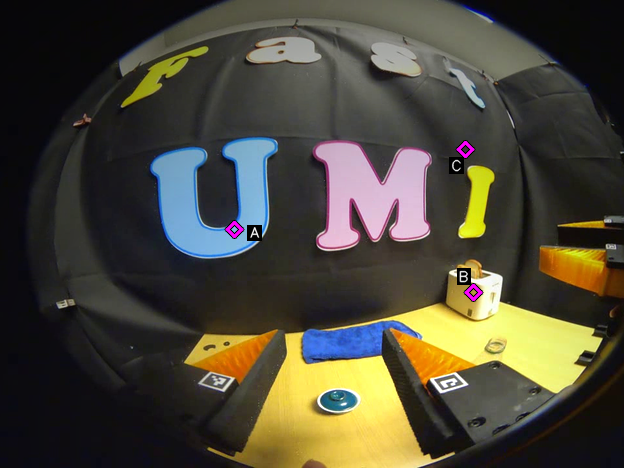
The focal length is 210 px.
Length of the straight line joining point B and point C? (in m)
0.564 m.
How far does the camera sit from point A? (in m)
0.482 m.
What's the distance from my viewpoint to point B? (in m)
0.510 m.
